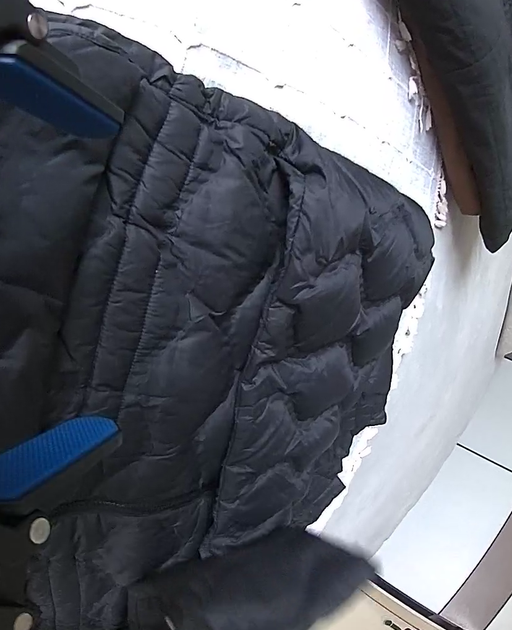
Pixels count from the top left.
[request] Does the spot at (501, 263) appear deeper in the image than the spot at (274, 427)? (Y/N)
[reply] Y
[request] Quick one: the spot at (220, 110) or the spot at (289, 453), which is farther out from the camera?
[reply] The spot at (289, 453)
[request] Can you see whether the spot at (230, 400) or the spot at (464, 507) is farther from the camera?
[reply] The spot at (464, 507)
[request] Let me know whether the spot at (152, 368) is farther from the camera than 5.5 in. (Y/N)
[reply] Y
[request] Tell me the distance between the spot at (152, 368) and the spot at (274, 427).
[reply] 4.6 in
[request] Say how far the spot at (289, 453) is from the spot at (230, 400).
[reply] 3.6 in
